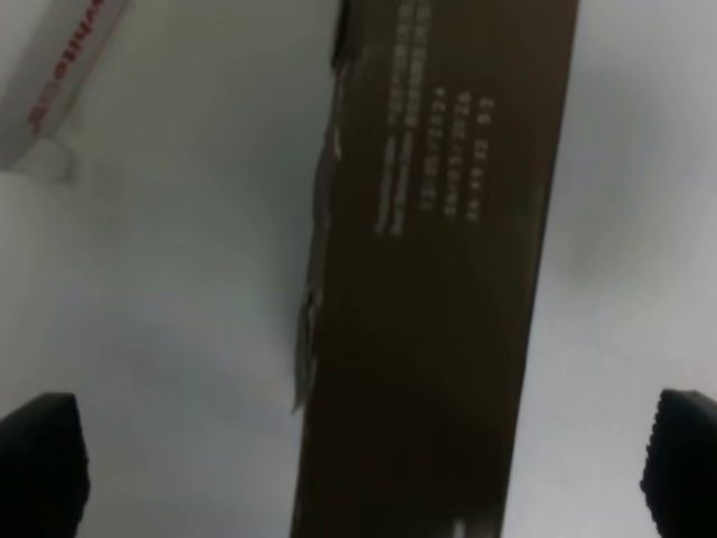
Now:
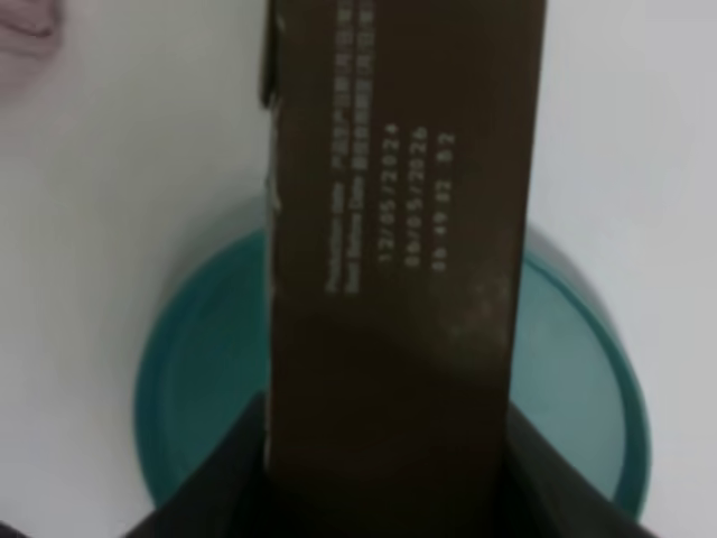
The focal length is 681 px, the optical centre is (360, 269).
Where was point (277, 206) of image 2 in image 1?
moved
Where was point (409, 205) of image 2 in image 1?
moved
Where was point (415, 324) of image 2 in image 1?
moved
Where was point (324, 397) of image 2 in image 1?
moved
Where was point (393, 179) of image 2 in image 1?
moved
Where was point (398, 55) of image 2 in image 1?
moved
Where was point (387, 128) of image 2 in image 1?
moved
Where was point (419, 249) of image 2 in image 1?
moved
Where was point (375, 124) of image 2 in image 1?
moved
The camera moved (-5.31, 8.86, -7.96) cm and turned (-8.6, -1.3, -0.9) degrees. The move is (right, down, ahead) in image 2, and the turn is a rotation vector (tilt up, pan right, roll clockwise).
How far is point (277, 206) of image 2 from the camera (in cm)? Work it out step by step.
Match in image 1: it moved, so can't triangulate
Depth by eye ≈ 8.5 cm
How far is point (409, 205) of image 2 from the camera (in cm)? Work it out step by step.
Match in image 1: it moved, so can't triangulate
Depth by eye ≈ 8.6 cm
